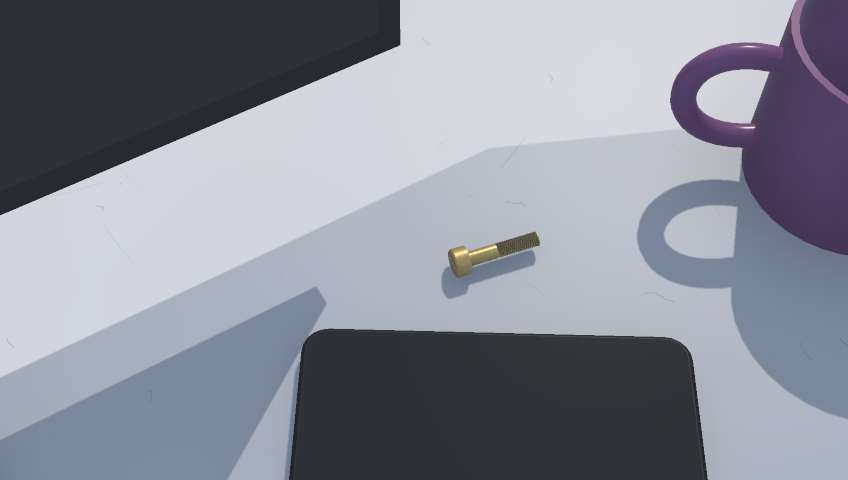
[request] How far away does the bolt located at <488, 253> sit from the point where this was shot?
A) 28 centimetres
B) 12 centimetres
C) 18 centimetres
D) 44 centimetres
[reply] D
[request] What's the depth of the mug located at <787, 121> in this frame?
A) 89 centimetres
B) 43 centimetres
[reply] B
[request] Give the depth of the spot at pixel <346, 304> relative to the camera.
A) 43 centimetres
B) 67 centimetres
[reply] A
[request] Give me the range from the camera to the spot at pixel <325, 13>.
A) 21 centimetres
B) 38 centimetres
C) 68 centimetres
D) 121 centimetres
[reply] B
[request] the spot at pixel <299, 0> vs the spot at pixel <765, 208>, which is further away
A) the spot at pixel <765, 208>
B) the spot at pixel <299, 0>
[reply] A
